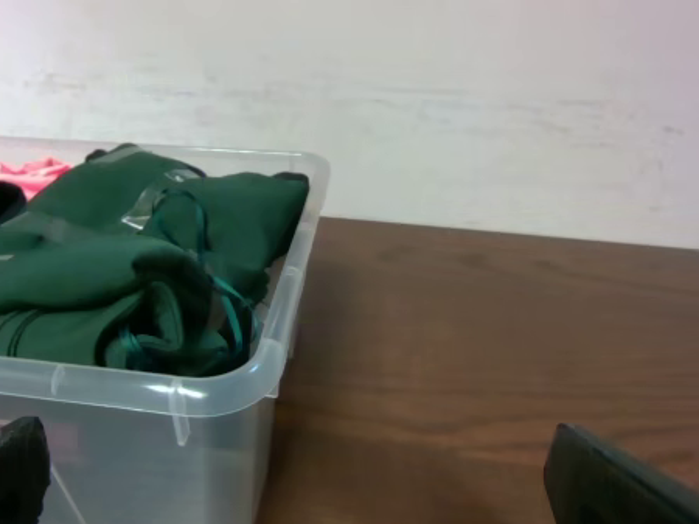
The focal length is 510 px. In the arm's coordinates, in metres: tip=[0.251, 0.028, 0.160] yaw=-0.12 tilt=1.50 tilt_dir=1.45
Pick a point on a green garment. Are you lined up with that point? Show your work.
Green garment: at (64, 288)
Where the gripper would land if lowered vertically: below the picture
Gap right in the picture ≈ -0.081 m
Gap up in the picture ≈ 0.085 m
Picture right, in the arm's axes = (cos(yaw), sin(yaw)) = (cos(-0.12), sin(-0.12)) = (0.993, -0.120)
Picture up, in the arm's axes = (-sin(yaw), cos(yaw)) = (0.120, 0.993)
Move = gap right × picture right + gap up × picture up = -0.081 × (0.993, -0.120) + 0.085 × (0.120, 0.993) = (-0.070, 0.094) m
Goal = tip + move = (0.251, 0.028) + (-0.070, 0.094) = (0.181, 0.122) m
Distance to move = √((-0.070)² + 0.094²) = 0.117 m
Lined up (within 0.02 m)? 0.117 ≥ 0.02, so no
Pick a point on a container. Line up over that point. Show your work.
Container: at (157, 436)
Where the gripper would land if lowered vertically: below the picture
Gap right in the picture ≈ -0.051 m
Gap up in the picture ≈ 0.065 m
Picture right, in the arm's axes = (cos(yaw), sin(yaw)) = (cos(-0.12), sin(-0.12)) = (0.993, -0.120)
Picture up, in the arm's axes = (-sin(yaw), cos(yaw)) = (0.120, 0.993)
Move = gap right × picture right + gap up × picture up = -0.051 × (0.993, -0.120) + 0.065 × (0.120, 0.993) = (-0.043, 0.071) m
Goal = tip + move = (0.251, 0.028) + (-0.043, 0.071) = (0.208, 0.099) m
Distance to move = √((-0.043)² + 0.071²) = 0.083 m
Lined up already (within 0.02 m)? 0.083 ≥ 0.02, so no
